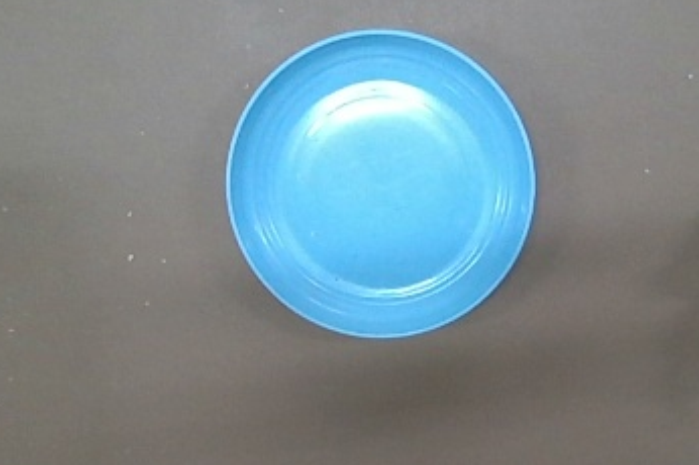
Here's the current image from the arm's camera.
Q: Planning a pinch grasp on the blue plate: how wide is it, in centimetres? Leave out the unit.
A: 19.8
